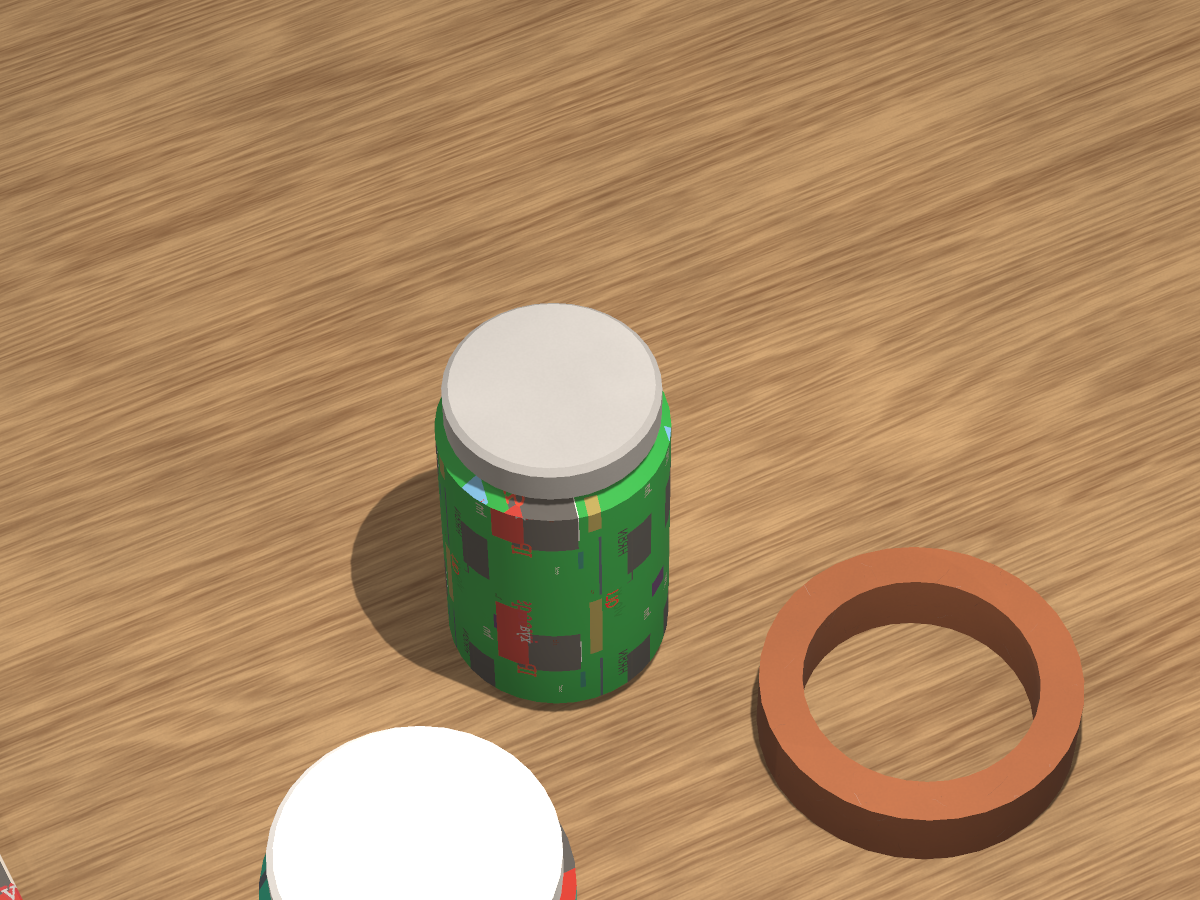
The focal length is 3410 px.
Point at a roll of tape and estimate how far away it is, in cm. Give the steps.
Location: (901, 803)
Opposite edges: (758, 690), (1081, 715)
Apparent span = √((1081 - 758)² + (715 - 690)²) = 324 px
Real span ≈ 10.3 cm
Depth = focal length · real span / apparent span = 3410 · 10.3 / 324 = 108.4 cm
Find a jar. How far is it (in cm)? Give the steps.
Location: (555, 501)
Opposite edges: (440, 503), (669, 503)
Apparent span = 669 - 440 = 229 px
Real span ≈ 7.1 cm
Depth = focal length · real span / apparent span = 3410 · 7.1 / 229 = 105.7 cm
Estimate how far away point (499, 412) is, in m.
1.026
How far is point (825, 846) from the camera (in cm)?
108.2
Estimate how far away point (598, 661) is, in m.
1.093
